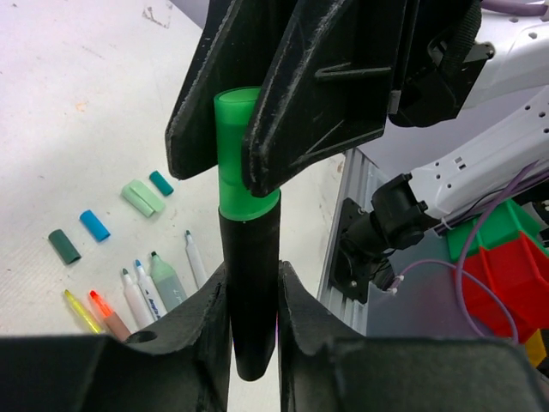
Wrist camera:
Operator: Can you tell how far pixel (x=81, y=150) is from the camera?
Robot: 34.9 cm.
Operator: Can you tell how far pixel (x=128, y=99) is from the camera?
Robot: 42.7 cm.
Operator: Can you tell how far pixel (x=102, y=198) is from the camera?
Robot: 33.6 cm.
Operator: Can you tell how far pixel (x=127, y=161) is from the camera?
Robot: 37.8 cm.
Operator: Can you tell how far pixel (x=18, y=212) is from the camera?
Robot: 28.3 cm.
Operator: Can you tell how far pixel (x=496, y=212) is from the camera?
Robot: 72.4 cm.
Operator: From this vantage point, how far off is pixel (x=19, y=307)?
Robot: 25.1 cm.
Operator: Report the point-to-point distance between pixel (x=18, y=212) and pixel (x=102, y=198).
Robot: 7.0 cm.
